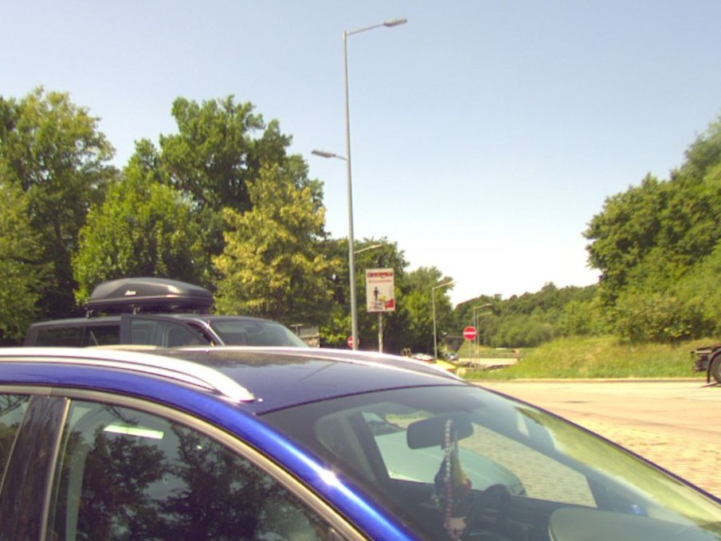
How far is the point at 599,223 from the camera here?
5277cm

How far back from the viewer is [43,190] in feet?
149

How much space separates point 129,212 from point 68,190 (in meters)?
17.8

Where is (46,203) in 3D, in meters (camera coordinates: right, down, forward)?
(-17.17, -3.67, 41.97)

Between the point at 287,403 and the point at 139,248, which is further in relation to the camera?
the point at 139,248

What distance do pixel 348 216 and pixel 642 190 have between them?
29786mm

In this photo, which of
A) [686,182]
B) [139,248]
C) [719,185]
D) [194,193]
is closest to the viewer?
[139,248]

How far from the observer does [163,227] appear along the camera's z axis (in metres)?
35.0

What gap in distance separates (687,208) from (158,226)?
104ft

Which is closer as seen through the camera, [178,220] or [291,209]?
[291,209]

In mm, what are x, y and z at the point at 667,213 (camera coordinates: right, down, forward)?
(16976, -2994, 48925)

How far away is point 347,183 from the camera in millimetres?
27809

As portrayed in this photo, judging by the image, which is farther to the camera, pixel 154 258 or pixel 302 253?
pixel 154 258

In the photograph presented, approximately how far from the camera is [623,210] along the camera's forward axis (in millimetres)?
50281

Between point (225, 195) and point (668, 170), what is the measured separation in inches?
1490

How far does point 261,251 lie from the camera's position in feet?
78.5

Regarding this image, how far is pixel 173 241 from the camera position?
34.3 meters

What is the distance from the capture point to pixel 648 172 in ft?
171

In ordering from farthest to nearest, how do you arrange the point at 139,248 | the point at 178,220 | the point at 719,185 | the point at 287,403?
1. the point at 719,185
2. the point at 178,220
3. the point at 139,248
4. the point at 287,403

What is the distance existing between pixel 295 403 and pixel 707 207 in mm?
54386

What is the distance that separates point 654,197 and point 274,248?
32.6 metres

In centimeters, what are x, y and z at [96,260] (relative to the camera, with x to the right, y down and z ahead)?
(-1166, -47, 3387)

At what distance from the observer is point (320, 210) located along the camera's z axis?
24.7 meters
